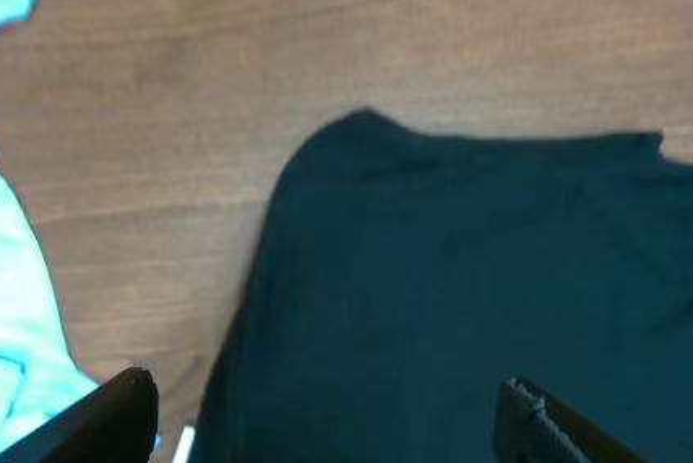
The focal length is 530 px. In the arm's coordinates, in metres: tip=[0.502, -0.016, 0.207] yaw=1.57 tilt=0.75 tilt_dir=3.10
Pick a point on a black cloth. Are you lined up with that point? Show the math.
Black cloth: at (585, 265)
Where the gripper would land if lowered straight down: (312, 377)
Error right in the image ≈ 0.165 m
Error up in the image ≈ 0.067 m
Image right, in the arm's axes = (cos(yaw), sin(yaw)) = (cos(1.57), sin(1.57)) = (0.001, 1.000)
Image up, in the arm's axes = (-sin(yaw), cos(yaw)) = (-1.000, 0.001)
Move = error right × image right + error up × image up = 0.165 × (0.001, 1.000) + 0.067 × (-1.000, 0.001) = (-0.067, 0.165) m
New position = tip + move = (0.502, -0.016) + (-0.067, 0.165) = (0.435, 0.149) m
Distance to move = √((-0.067)² + 0.165²) = 0.178 m
Lined up (within 0.02 m)? 0.178 ≥ 0.02, so no
